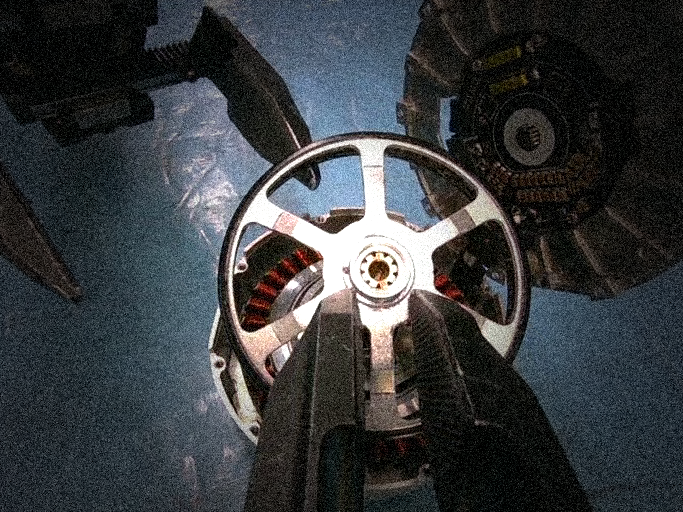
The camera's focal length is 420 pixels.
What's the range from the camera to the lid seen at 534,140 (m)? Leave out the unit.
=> 0.109
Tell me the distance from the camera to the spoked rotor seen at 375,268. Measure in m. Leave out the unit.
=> 0.100
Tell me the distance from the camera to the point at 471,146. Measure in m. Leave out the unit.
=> 0.128
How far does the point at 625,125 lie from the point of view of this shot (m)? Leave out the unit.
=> 0.088
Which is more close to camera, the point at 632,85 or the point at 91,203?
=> point at 632,85
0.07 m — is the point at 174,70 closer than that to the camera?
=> no
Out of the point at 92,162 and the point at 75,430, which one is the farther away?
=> point at 92,162
